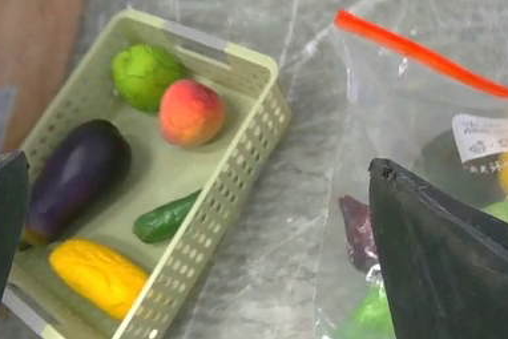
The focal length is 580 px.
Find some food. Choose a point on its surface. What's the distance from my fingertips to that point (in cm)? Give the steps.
Where the fingertips would meet: at (194, 165), depth: about 14.9 cm
Food: at (91, 267), depth: about 51.5 cm
Ahead = object depth - fingertip depth = 51.5 - 14.9 = 36.6 cm
Right of the fingertips: about -10.7 cm
Down from the fingertips: about 13.8 cm
Distance = sqrt(ahead^2 + right^2 + down^2) = sqrt(36.6^2 + (-10.7)^2 + 13.8^2) = 40.6 cm
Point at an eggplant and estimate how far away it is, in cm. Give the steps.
Position in the image: (87, 168)
Opposite edges: (47, 158), (89, 206)
Apparent size = sqrt((89 - 47)^2 + (206 - 158)^2) = 64 px
True size: about 6.4 cm
Distance from the camera = focal length * true size / apparent size = 580 * 6.4 / 64 = 58.0 cm
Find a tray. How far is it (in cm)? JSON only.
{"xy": [157, 156], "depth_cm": 60.2}
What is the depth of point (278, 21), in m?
0.633
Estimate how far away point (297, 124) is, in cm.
56.4
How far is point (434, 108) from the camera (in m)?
0.518
